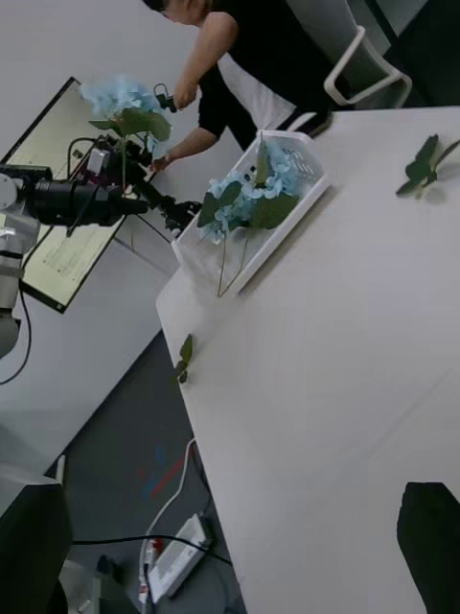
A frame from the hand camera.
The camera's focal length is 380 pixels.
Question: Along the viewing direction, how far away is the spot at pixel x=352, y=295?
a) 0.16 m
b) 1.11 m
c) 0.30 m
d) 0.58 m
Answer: d) 0.58 m

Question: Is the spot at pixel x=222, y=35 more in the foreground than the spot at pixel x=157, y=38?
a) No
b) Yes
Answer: b) Yes

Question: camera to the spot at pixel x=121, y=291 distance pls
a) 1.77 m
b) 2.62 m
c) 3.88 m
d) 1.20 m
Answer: b) 2.62 m

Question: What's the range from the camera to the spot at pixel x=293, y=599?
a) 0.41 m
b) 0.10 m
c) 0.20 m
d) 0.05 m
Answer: a) 0.41 m

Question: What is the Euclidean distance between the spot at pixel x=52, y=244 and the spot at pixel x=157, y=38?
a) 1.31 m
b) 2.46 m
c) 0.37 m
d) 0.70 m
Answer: a) 1.31 m

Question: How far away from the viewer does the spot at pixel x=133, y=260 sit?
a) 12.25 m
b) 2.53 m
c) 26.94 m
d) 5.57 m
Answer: b) 2.53 m

